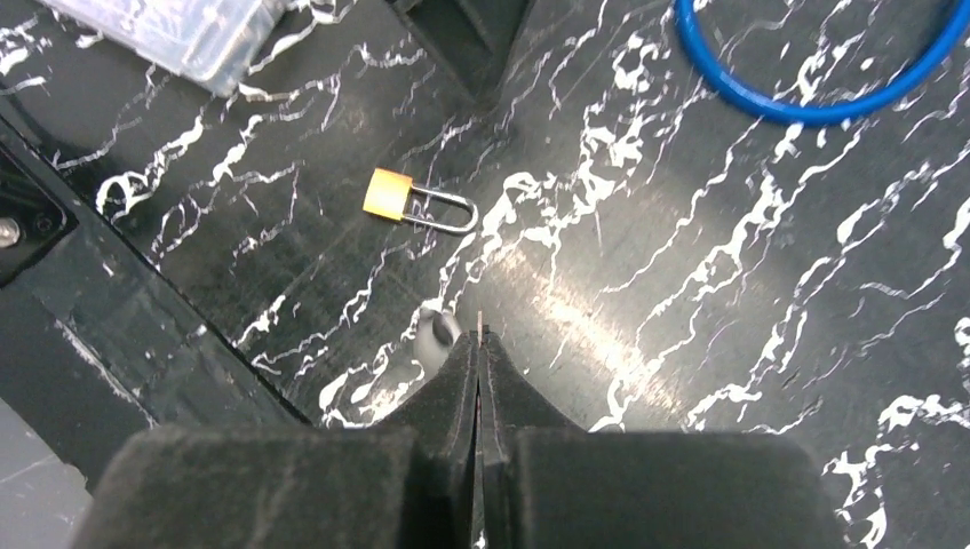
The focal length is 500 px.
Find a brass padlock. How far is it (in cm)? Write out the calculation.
Pixel: (392, 185)
Opposite edges: (369, 188), (476, 223)
Size in the image = sqrt((476 - 369)**2 + (223 - 188)**2) = 113 px
Physical size ~ 7.5 cm
Distance from the camera = focal length * physical size / size in the image = 500 * 7.5 / 113 = 33.2 cm
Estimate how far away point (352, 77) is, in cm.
34.6
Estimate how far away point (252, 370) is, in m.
0.321
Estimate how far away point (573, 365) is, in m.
0.321
